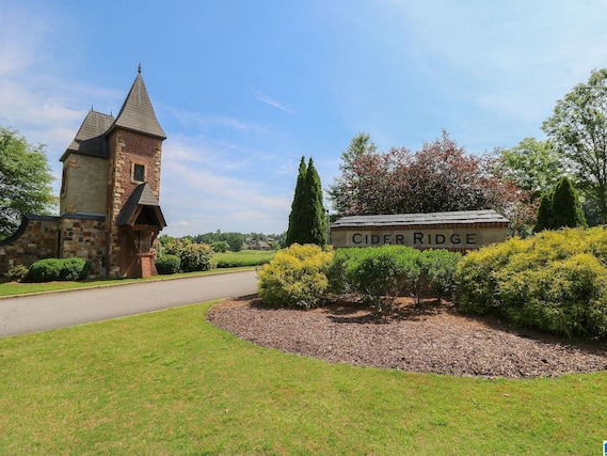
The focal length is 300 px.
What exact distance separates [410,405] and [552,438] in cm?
123

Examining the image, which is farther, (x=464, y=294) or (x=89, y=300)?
(x=89, y=300)

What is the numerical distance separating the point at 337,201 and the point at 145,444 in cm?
2642

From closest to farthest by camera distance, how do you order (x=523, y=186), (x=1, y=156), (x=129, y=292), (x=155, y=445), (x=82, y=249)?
(x=155, y=445) → (x=129, y=292) → (x=82, y=249) → (x=1, y=156) → (x=523, y=186)

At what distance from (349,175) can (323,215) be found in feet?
40.6

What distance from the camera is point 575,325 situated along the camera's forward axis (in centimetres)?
516

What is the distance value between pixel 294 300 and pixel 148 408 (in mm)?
4876

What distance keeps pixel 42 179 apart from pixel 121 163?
1201 cm

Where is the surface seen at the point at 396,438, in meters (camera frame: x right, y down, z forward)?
(0.86, 1.95, 2.82)

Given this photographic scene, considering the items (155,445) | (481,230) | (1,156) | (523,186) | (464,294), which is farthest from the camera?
(523,186)

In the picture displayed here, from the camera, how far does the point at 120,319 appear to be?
7495 millimetres

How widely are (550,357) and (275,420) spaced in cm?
410

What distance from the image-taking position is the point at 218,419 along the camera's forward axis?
10.5 ft

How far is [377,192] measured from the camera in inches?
797

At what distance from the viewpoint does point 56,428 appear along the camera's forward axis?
311 cm

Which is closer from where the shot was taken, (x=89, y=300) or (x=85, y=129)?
(x=89, y=300)

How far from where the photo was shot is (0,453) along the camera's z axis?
9.02ft

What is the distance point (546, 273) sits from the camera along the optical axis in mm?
5891

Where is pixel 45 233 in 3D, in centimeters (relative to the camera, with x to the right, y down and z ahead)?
(-1488, 32, 1747)

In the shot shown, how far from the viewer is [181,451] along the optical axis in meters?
2.72

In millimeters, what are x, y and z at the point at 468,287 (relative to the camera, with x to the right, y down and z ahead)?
(3832, 1388, 7074)

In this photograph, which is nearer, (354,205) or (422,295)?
(422,295)

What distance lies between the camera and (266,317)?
700cm
